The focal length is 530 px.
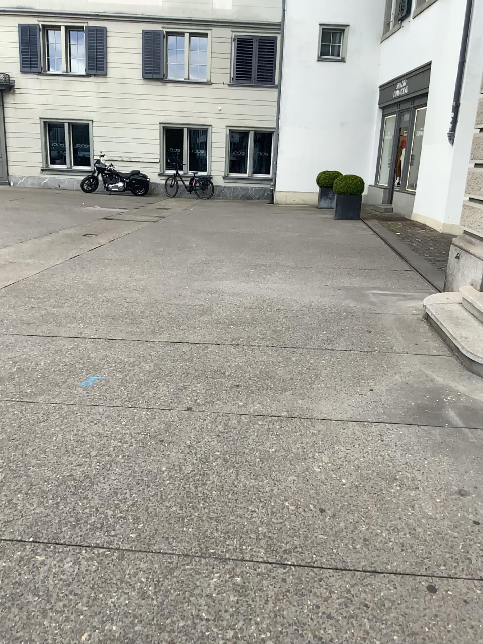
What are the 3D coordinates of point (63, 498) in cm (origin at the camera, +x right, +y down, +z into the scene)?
(-74, 76, 221)

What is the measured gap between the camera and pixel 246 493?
229 centimetres

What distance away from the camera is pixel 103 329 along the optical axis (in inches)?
171

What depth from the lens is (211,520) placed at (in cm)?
211

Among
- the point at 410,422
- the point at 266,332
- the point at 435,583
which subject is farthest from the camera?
the point at 266,332

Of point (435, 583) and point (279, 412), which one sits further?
point (279, 412)

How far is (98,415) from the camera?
2.93 m

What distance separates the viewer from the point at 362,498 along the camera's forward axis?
89.3 inches

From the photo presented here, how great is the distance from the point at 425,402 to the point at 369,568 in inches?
59.1

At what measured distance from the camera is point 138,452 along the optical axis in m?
2.57

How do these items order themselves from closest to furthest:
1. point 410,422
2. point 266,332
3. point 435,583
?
point 435,583, point 410,422, point 266,332

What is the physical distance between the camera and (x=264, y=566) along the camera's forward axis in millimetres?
1882

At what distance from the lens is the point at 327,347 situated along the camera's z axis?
4039 millimetres

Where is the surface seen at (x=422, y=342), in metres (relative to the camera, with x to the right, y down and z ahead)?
(1.42, 0.21, 4.17)

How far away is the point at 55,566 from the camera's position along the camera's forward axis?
1.84 metres

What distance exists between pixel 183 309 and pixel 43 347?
4.66 feet

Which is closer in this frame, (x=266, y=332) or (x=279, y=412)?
(x=279, y=412)

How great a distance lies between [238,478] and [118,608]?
0.83 metres

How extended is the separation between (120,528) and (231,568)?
1.54 feet

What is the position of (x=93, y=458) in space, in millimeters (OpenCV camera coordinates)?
(-692, 671, 2510)

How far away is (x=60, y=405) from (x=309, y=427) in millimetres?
1404

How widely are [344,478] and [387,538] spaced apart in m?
0.40
